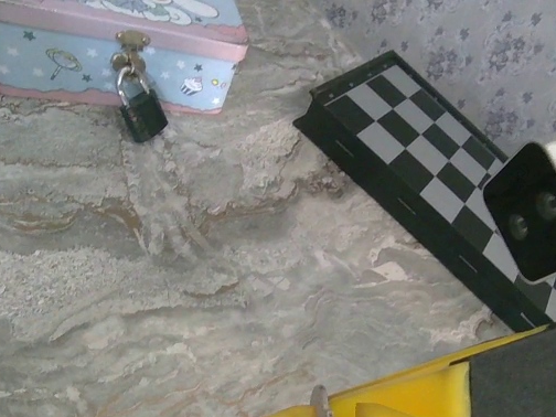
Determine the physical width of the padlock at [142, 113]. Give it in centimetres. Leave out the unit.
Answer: 2.9
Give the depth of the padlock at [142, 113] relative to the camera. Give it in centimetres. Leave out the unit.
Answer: 32.3
